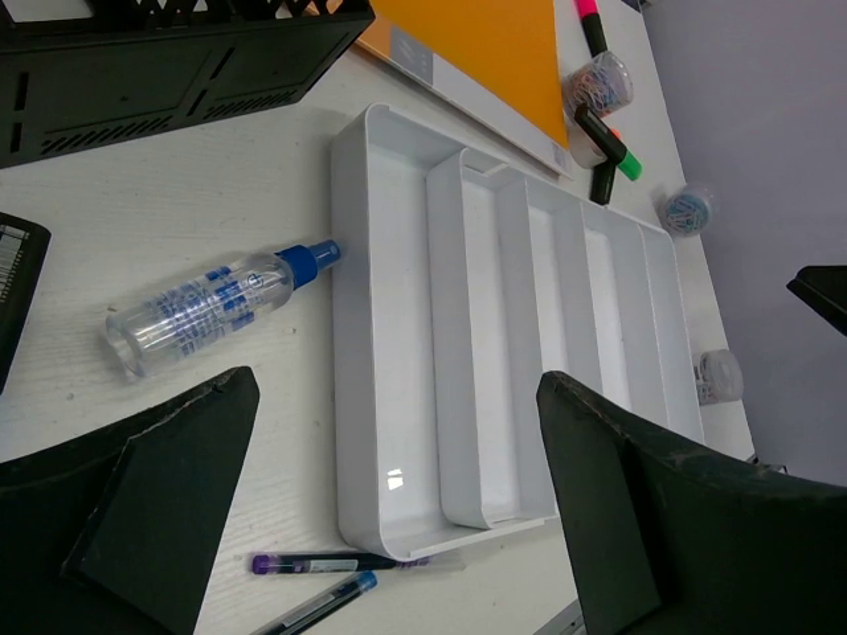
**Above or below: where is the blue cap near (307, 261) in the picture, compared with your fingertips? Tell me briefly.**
The blue cap near (307, 261) appears above the fingertips in the picture.

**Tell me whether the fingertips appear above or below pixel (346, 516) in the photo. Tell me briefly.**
The fingertips appear above pixel (346, 516) in the photo.

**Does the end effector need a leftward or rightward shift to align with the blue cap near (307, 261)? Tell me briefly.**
Left, no doubt.

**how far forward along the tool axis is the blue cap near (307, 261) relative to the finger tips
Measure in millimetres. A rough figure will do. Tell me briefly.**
Something like 125 millimetres.

